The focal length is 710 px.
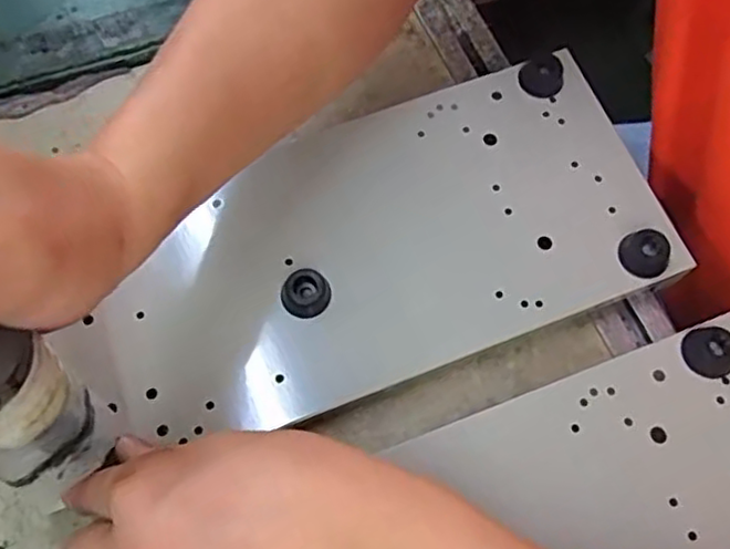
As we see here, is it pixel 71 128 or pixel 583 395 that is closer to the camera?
pixel 583 395

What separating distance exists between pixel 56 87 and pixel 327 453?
0.320 metres

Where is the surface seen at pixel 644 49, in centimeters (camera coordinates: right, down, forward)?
(60.5, -48.7, 153.6)

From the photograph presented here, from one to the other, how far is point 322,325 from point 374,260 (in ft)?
0.148

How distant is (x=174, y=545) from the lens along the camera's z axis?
0.241 m

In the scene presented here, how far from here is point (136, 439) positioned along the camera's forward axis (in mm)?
328

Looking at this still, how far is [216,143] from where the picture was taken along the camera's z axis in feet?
0.905

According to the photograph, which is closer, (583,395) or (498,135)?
(583,395)

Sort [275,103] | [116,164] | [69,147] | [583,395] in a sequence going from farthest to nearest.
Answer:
[69,147]
[583,395]
[275,103]
[116,164]

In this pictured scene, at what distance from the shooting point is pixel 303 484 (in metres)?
0.252

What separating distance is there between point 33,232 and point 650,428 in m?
0.279

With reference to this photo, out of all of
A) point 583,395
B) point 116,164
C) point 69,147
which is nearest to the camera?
point 116,164

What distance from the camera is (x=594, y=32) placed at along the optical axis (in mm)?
1503

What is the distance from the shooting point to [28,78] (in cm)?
44.6

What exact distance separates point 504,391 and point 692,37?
0.639ft

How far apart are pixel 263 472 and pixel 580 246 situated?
213mm

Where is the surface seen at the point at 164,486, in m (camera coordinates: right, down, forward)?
(-0.070, 0.074, 0.247)

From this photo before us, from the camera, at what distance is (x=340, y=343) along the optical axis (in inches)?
14.06

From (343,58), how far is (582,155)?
15.2 cm

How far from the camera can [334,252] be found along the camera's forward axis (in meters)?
0.375

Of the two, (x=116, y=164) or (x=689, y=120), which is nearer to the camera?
(x=116, y=164)

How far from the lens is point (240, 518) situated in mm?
245

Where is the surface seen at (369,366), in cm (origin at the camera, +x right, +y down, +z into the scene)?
(0.2, 4.6, 35.2)
